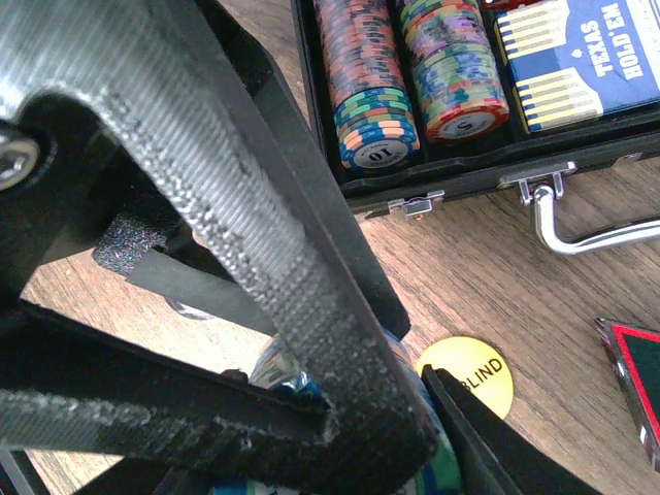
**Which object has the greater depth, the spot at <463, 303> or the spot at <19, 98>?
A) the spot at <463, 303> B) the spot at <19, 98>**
A

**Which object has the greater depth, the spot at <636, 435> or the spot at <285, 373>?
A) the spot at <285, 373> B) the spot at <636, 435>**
B

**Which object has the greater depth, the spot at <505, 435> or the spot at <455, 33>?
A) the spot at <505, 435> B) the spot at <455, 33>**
B

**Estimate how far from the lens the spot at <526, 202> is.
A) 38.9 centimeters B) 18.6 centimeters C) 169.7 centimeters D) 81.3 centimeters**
B

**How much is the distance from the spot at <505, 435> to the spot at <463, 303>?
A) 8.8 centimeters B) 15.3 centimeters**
B

